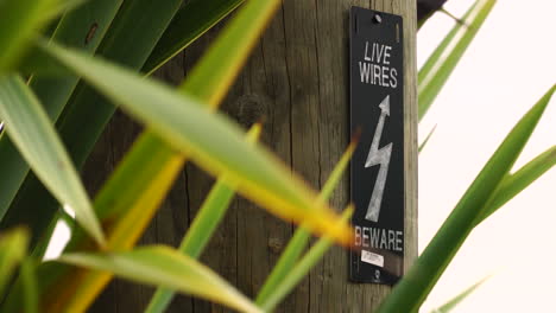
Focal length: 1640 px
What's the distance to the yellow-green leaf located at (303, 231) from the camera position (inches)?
It's 53.5 inches away.
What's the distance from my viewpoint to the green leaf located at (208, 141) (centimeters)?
About 102.3 centimeters from the camera.
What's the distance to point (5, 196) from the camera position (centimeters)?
Somewhere near 158.4 centimeters.
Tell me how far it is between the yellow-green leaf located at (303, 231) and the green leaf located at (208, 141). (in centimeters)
Just about 34.9 centimeters.
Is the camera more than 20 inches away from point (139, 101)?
Yes
